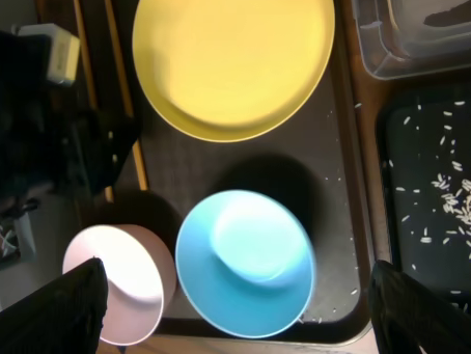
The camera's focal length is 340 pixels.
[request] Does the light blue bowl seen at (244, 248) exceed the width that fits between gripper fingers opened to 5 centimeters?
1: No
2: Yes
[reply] 2
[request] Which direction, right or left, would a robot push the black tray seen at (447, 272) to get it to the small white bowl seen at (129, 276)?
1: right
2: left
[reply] 2
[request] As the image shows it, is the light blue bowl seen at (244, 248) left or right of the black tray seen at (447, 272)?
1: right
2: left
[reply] 2
